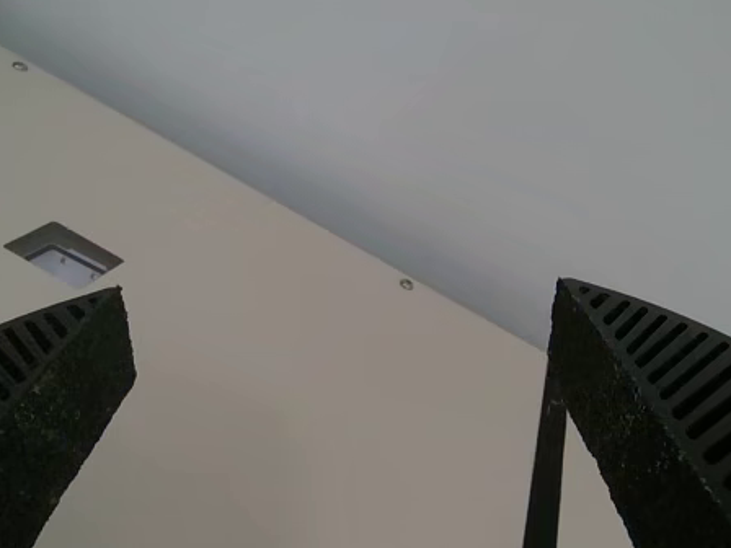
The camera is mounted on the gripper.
estimated depth of the spot at (178, 405): 39 cm
distant one of the spot at (426, 108), the spot at (400, 372): the spot at (426, 108)
the spot at (483, 155) camera distance: 62 cm
